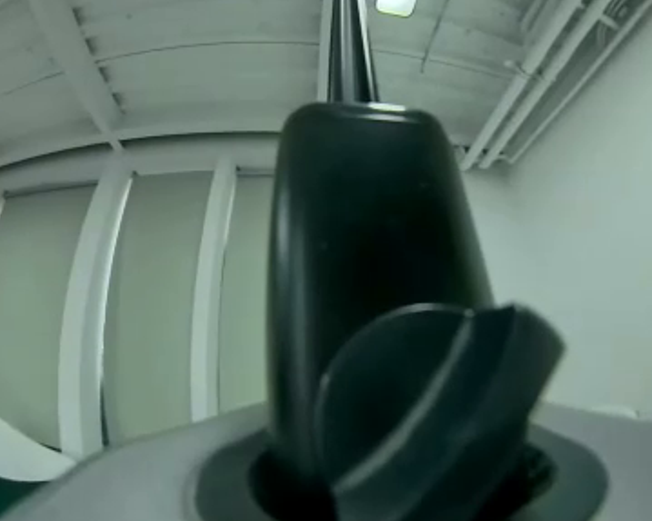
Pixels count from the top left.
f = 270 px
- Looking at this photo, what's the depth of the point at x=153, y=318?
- 5.0 ft.
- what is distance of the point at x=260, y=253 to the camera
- 5.5 ft.
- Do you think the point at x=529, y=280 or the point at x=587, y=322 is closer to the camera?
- The point at x=587, y=322.
